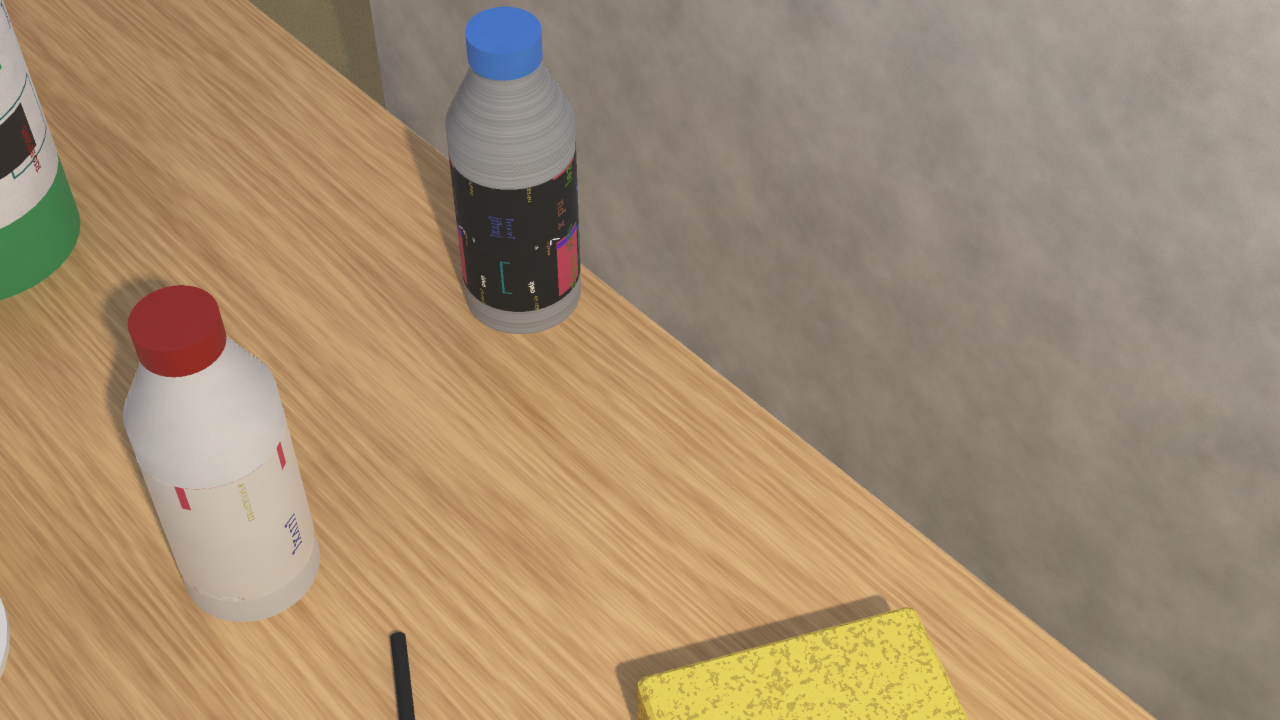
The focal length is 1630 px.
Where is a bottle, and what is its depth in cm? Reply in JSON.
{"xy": [514, 178], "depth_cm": 66.3}
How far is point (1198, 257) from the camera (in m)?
0.864
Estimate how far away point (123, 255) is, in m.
0.767
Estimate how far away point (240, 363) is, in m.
0.562
